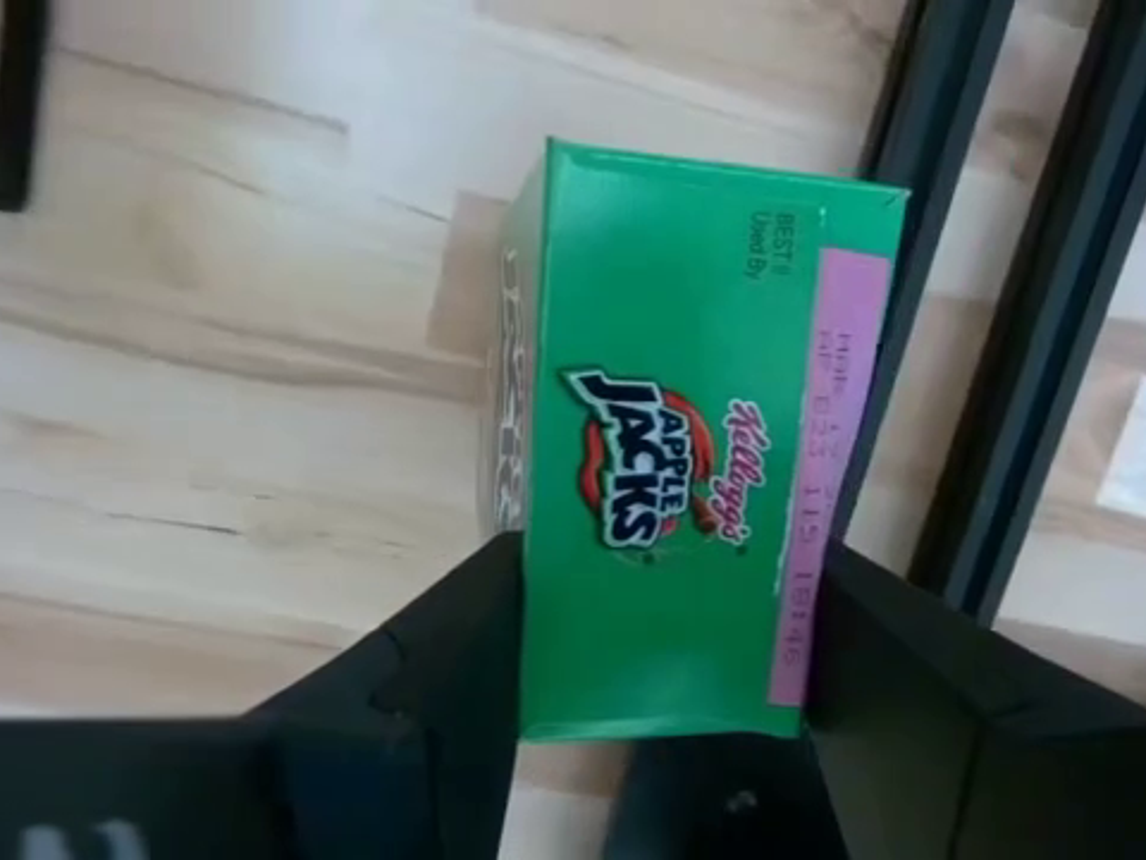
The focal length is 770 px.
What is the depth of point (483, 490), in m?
0.21
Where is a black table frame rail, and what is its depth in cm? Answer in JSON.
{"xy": [27, 48], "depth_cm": 19.2}
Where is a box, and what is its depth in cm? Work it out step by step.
Location: (695, 273)
Edges: (636, 738), (712, 162)
Span in pixels = √((712 - 636)² + (738 - 162)²) = 581 px
Actual span ≈ 6.9 cm
Depth = focal length · actual span / span in pixels = 770 · 6.9 / 581 = 9.1 cm
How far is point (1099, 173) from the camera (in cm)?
21.2
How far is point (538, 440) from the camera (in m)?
0.09
